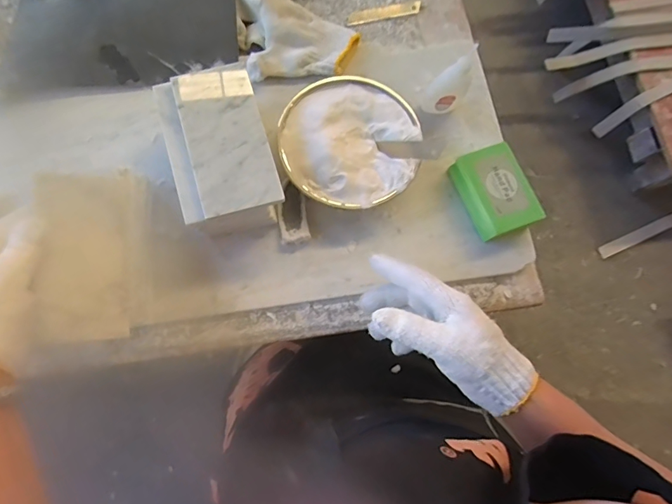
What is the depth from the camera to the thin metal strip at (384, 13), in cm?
55.4
